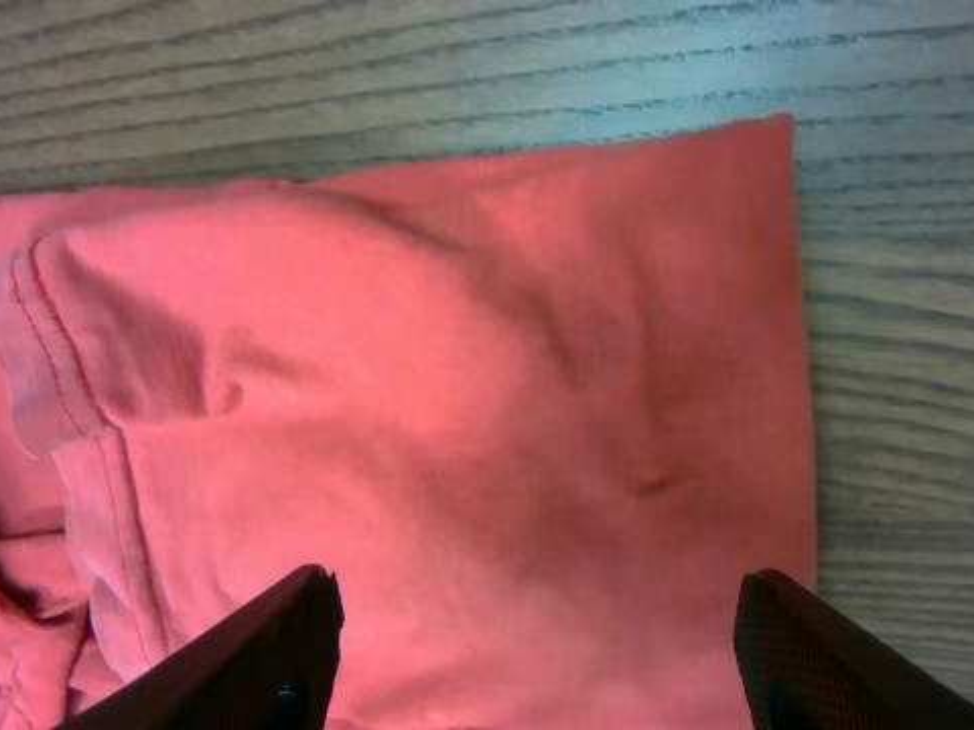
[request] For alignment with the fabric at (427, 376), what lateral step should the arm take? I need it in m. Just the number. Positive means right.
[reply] -0.031
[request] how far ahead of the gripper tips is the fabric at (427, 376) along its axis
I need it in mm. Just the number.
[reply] 93
